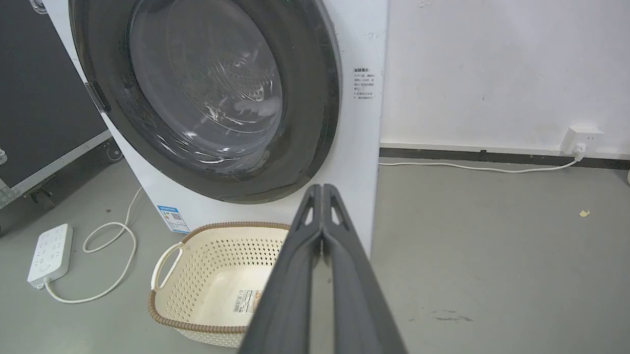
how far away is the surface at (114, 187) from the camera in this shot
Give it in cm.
106.9 cm or so.
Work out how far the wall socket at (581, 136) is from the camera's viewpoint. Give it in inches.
It's 31.1 in away.
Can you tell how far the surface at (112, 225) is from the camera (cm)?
Estimated at 86.7 cm.
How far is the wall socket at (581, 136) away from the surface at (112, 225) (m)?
Best guess: 1.638 m.
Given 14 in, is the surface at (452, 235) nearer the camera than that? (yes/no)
no
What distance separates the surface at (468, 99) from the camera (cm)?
That's 84.1 cm.
